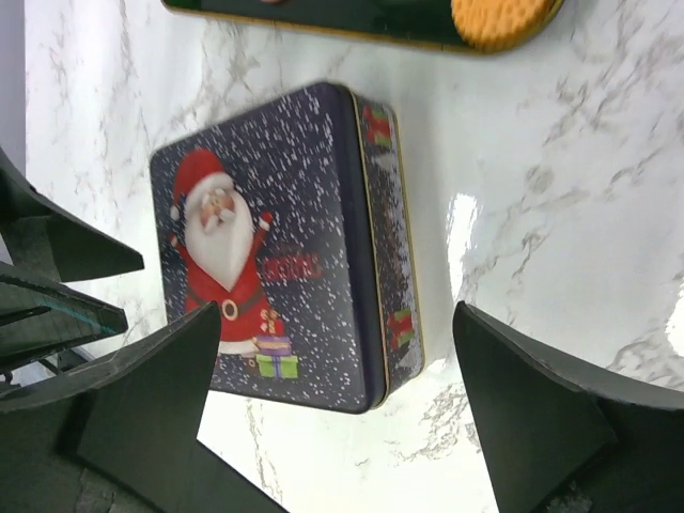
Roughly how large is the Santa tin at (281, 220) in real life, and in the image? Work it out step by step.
True span ≈ 16.3 cm
Edge pixels: (268, 104), (303, 405)
Span in the image = √((303 - 268)² + (405 - 104)²) = 303 px
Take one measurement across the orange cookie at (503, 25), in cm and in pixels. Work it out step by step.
True span ≈ 3.9 cm
Edge pixels: (455, 25), (538, 25)
Span in the image = 538 - 455 = 83 px
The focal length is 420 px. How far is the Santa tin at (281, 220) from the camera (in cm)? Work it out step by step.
Distance = focal length · true span / span in the image = 420 · 16.3 / 303 = 22.6 cm
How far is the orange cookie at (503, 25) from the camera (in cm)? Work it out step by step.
Distance = focal length · true span / span in the image = 420 · 3.9 / 83 = 19.7 cm
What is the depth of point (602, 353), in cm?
19.6
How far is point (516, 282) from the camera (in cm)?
21.6
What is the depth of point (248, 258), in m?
0.239
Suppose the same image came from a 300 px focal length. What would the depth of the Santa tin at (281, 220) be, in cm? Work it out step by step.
Distance = focal length · true span / span in the image = 300 · 16.3 / 303 = 16.1 cm
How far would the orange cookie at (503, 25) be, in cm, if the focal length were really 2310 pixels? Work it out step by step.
Distance = focal length · true span / span in the image = 2310 · 3.9 / 83 = 108.5 cm
